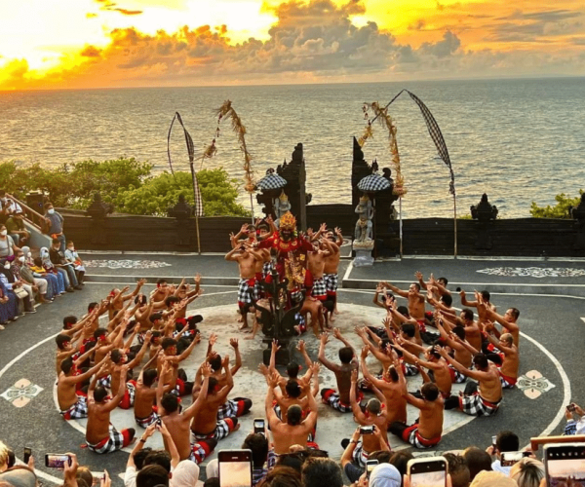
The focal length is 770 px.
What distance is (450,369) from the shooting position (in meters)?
14.2

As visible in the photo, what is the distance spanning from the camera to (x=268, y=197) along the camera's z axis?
23516 mm

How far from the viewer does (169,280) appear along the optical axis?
21734 millimetres

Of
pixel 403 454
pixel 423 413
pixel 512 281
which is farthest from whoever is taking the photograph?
pixel 512 281

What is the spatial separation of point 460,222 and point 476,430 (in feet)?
38.0

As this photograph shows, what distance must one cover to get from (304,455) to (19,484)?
2.98 m

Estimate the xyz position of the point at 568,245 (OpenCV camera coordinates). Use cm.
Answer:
(814, 7, 2255)

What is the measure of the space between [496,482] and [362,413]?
5.36 meters

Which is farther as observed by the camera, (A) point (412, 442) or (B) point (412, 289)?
(B) point (412, 289)

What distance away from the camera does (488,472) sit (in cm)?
611

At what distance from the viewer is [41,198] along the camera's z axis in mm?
24641

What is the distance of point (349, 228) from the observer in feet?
87.8

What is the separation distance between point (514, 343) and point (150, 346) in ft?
23.7

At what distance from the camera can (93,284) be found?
71.1 feet

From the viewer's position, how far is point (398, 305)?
19.4m

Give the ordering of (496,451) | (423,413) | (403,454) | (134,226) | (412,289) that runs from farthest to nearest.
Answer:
(134,226) > (412,289) > (423,413) > (496,451) > (403,454)

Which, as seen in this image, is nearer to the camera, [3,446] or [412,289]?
[3,446]

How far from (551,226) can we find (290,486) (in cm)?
1815

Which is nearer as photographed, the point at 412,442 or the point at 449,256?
the point at 412,442

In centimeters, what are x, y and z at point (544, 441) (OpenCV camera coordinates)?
(260, 205, 791)

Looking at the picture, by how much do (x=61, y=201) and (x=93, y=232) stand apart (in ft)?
62.5

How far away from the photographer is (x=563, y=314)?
17.9m

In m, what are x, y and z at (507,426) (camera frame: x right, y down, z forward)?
(3.52, 3.00, 12.55)
